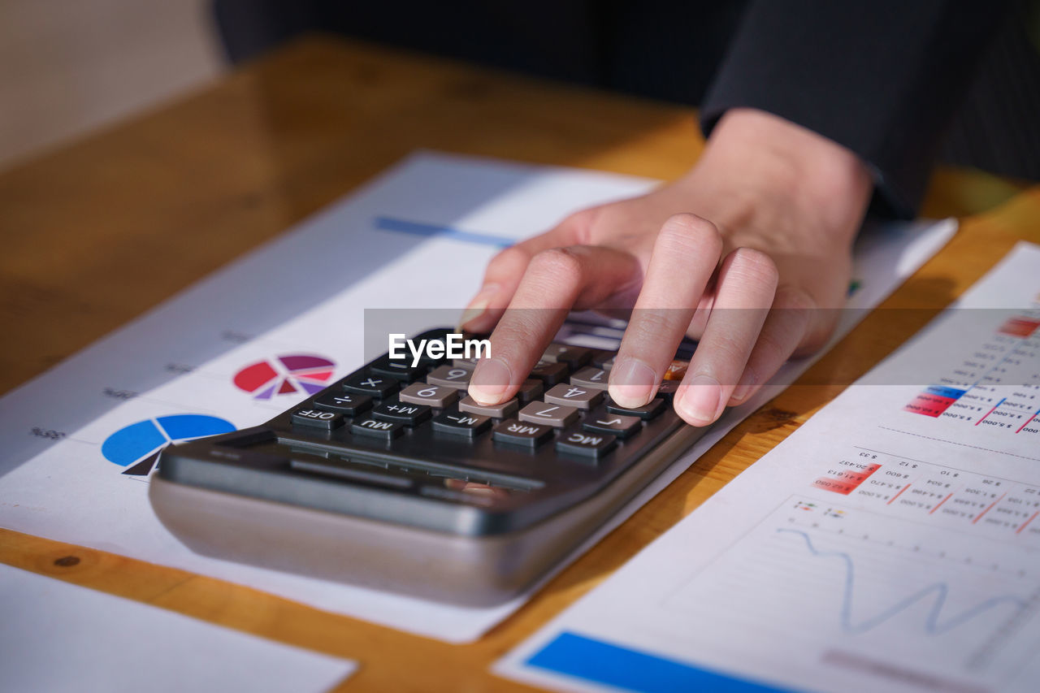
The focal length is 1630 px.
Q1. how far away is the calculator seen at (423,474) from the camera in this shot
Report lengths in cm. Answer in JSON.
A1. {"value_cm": 41.8}

